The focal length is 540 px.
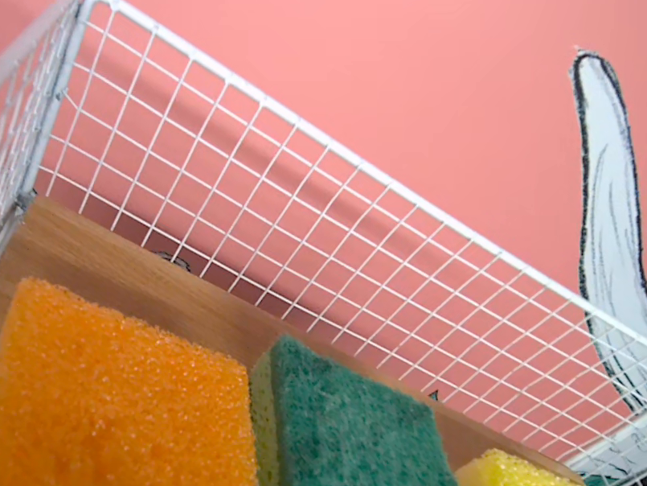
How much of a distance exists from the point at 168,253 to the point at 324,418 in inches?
12.26

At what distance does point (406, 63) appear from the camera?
15.91 inches

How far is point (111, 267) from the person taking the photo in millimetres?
182

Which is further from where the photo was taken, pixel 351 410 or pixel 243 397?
pixel 351 410

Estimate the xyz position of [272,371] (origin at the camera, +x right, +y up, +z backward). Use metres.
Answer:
(-0.017, -0.039, -0.173)

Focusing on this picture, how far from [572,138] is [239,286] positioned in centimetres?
27.2

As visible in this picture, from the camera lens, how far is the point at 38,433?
98 millimetres

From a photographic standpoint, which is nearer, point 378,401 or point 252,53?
point 378,401

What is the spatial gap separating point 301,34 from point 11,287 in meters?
0.279

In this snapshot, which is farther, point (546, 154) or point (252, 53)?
point (546, 154)

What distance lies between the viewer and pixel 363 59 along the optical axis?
0.396 metres

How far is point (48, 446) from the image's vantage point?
97 mm

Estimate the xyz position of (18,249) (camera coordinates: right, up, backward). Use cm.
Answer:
(-9.7, -0.1, -15.9)

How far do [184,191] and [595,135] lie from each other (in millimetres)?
306

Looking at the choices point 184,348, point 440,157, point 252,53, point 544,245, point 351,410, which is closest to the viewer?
point 184,348

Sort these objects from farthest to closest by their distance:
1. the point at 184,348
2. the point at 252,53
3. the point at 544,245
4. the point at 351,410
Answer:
the point at 544,245
the point at 252,53
the point at 351,410
the point at 184,348

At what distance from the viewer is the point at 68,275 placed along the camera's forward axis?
16.6 centimetres

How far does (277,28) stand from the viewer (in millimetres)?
373

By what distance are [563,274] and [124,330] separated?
468 mm

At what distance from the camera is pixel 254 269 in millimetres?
466

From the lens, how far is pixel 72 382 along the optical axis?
0.364 ft

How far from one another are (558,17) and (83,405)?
1.298 feet

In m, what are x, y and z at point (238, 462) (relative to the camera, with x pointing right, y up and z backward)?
(-0.021, -0.051, -0.129)
